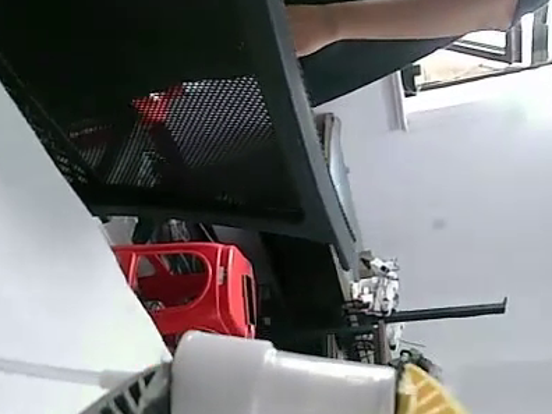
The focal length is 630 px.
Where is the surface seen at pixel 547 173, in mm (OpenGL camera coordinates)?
(958, 115, -2290)

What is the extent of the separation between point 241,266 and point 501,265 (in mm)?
1158

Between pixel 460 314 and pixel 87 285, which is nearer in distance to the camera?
pixel 87 285

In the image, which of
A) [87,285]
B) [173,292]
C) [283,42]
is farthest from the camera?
[173,292]

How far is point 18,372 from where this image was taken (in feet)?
1.183

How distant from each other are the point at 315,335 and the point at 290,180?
5.403 feet

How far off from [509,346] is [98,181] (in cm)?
237.2

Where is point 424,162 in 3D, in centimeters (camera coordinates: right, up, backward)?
(54.1, 16.1, -233.7)

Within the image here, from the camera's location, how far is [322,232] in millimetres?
487

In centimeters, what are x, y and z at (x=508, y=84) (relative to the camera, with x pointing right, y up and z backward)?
(77.0, 40.4, -216.9)

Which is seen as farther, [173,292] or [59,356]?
[173,292]

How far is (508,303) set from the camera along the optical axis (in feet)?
8.441

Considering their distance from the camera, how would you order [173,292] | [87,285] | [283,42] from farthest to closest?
[173,292] > [87,285] > [283,42]

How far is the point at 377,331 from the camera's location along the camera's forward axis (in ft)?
6.552

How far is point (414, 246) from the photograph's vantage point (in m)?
2.520

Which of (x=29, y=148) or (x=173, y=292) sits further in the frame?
(x=173, y=292)

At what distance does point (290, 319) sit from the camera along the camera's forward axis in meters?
2.379

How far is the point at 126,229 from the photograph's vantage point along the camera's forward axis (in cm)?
203.8

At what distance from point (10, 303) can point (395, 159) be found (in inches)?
81.84

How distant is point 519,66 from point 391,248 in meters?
0.813

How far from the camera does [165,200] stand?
0.570 m

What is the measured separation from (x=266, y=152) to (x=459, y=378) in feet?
7.765

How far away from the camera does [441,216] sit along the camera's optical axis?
2436mm
